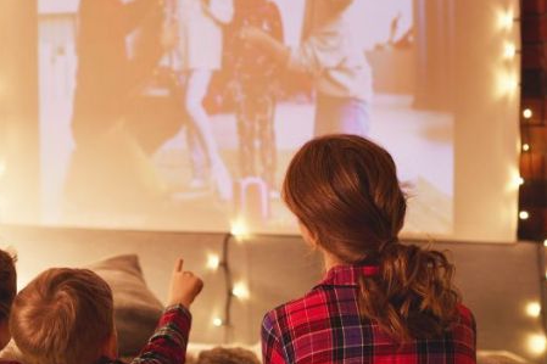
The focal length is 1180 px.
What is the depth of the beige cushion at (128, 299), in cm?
343.4
